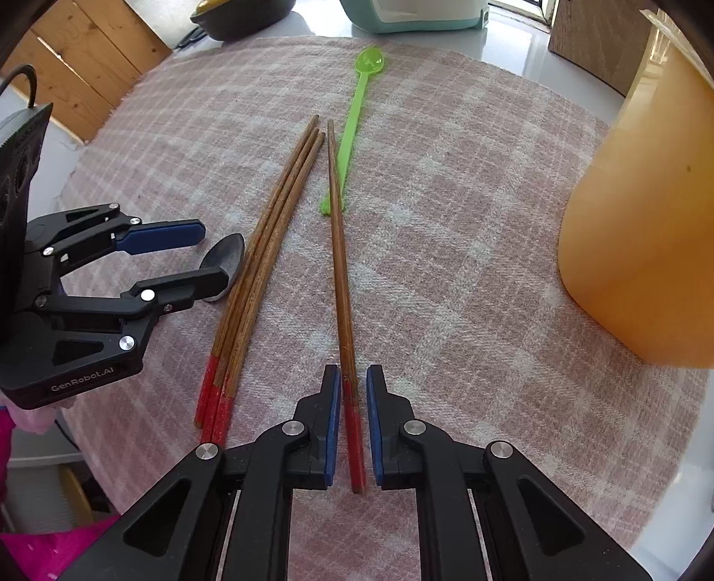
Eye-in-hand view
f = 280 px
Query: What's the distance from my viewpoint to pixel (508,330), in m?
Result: 0.123 metres
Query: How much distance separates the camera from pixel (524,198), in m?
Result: 0.137 metres
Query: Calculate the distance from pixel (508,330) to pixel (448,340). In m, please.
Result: 0.031 metres
